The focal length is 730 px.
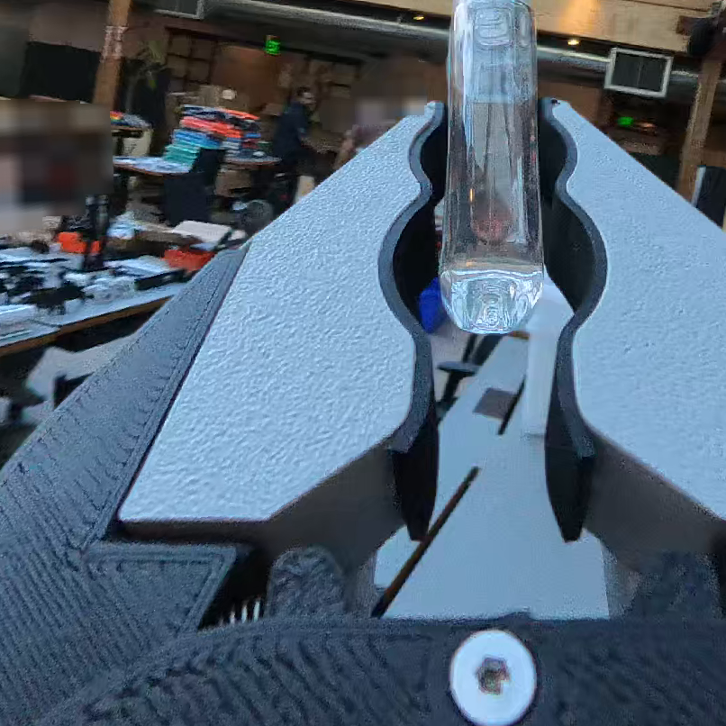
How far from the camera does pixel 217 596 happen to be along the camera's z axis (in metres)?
0.068

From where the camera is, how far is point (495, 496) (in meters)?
1.753

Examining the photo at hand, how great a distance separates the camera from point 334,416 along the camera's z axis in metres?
0.078

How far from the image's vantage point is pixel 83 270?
2.887 m

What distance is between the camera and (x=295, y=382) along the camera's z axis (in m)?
0.081
